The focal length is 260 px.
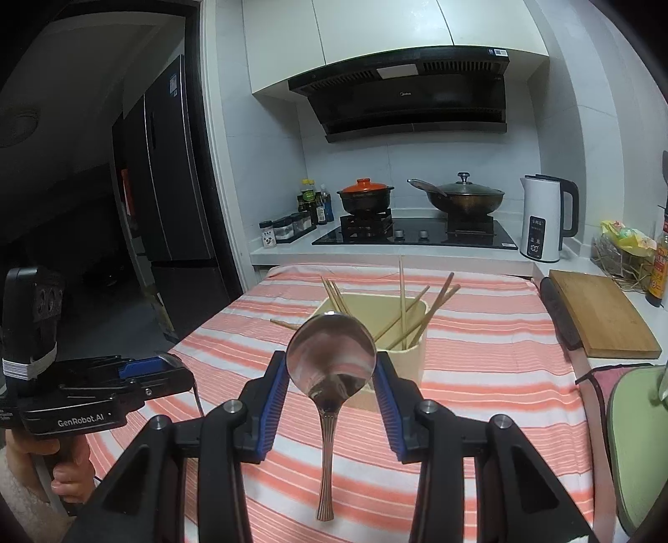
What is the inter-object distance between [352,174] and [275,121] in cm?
50.1

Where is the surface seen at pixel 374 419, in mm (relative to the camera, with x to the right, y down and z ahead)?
(64, 184, 327)

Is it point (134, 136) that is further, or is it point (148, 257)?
point (148, 257)

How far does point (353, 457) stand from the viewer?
27.6 cm

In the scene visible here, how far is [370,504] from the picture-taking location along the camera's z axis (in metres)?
0.21

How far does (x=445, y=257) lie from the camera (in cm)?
68.9

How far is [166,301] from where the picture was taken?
1545 millimetres

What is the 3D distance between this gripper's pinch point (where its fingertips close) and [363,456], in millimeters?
234

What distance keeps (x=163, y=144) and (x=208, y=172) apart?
0.44 metres

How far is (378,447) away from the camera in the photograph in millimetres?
285

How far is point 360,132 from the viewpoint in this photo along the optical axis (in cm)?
108.1

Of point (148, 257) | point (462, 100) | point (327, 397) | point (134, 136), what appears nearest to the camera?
point (327, 397)

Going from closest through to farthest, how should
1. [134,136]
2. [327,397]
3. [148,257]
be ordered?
[327,397], [134,136], [148,257]

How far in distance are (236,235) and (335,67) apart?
79.2 cm

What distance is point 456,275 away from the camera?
664 millimetres

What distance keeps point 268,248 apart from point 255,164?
1.261 feet

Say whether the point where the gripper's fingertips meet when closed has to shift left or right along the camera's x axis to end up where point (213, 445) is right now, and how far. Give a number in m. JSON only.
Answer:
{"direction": "left", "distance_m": 0.034}

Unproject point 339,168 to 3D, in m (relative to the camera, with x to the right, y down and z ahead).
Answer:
(0.052, -0.650, 1.289)

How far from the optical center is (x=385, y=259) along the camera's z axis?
2.548ft

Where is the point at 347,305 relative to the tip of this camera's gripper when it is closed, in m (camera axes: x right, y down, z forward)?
(0.028, -0.009, 0.294)

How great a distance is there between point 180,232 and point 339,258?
85.1 centimetres

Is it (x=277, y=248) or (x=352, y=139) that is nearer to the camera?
(x=277, y=248)

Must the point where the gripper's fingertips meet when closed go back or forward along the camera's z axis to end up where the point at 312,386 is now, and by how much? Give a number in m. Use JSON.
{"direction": "back", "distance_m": 0.025}

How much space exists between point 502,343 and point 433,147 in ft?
3.36

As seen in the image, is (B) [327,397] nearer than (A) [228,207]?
Yes

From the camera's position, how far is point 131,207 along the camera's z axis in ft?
4.31

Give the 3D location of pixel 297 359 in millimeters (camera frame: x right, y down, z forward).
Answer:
(-14, 30, 107)
